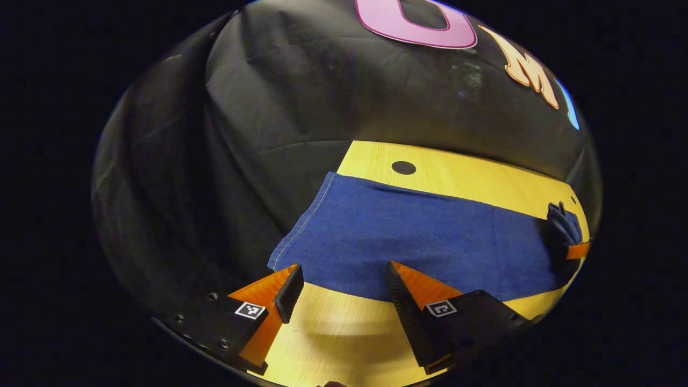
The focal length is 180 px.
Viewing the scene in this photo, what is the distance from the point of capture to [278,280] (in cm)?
10.4

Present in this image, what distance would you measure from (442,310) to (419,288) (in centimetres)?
3.2

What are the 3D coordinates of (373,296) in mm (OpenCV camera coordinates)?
(30, 119, 149)

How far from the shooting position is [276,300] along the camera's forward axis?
0.078 m

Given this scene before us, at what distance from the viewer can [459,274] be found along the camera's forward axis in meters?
0.148

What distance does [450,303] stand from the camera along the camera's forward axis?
60 mm

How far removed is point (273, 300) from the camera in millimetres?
77

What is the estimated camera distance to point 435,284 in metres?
0.089

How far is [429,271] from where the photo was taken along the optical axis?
159 mm

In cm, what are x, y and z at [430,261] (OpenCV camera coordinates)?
(10.1, 8.7, 17.1)

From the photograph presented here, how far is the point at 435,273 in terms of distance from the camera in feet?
0.513

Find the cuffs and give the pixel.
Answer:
(288,244)
